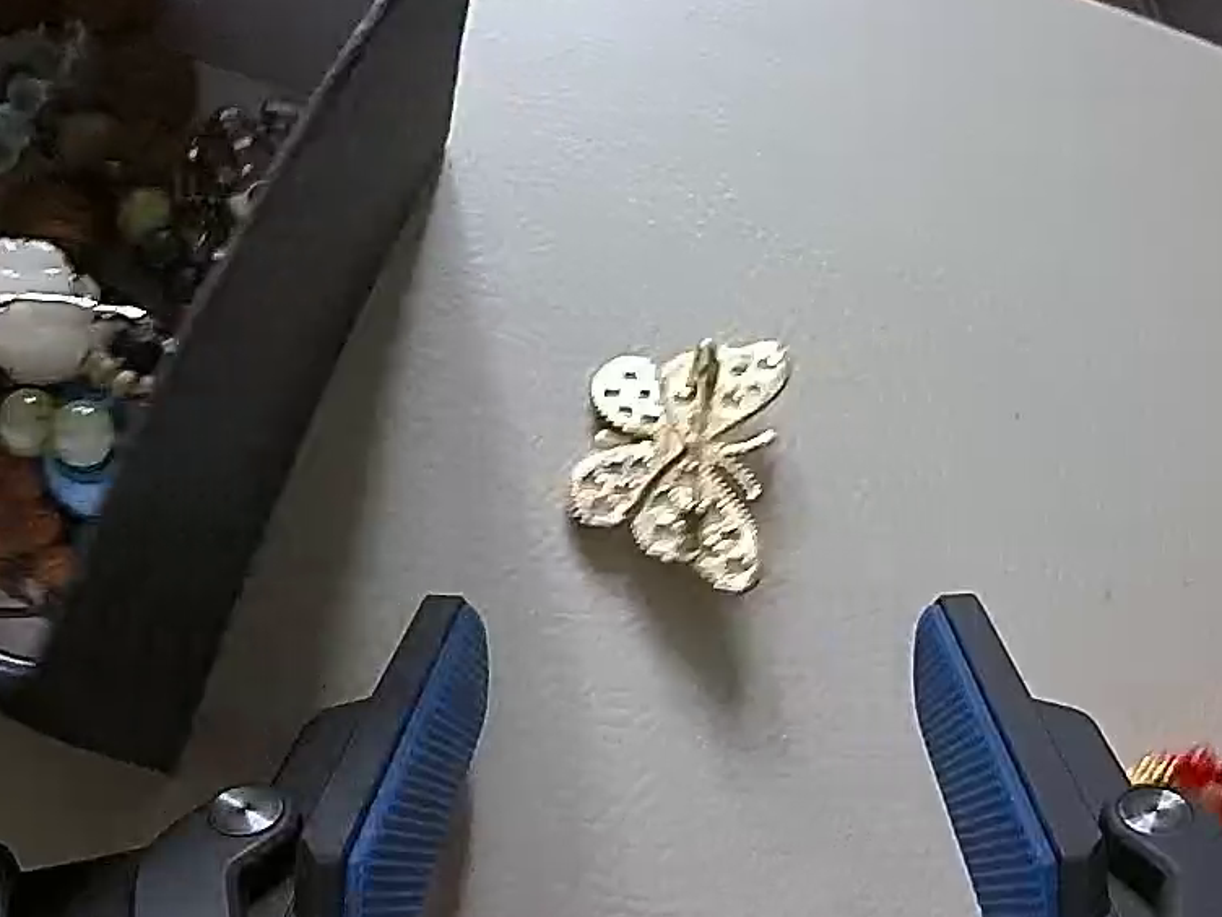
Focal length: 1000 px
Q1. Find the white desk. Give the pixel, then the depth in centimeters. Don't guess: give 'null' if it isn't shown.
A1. (1013, 236), 19.3 centimetres

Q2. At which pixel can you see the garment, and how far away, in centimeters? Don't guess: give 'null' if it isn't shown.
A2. null

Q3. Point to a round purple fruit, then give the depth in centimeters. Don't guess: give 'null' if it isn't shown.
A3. null

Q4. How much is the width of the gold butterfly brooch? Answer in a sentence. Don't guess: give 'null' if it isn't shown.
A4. The true width of the gold butterfly brooch is 2.5 centimetres.

